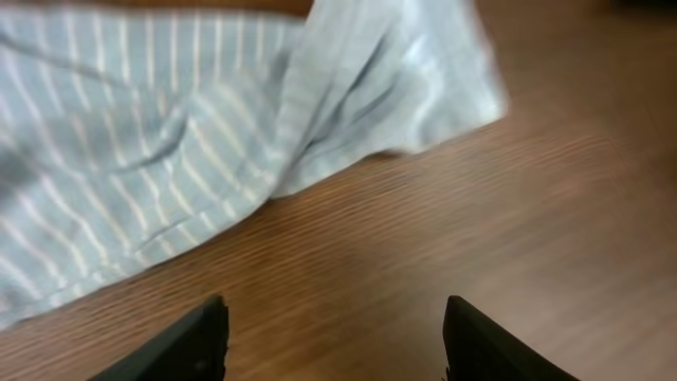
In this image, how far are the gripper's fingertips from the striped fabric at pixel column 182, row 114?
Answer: Estimated at 4.7 inches.
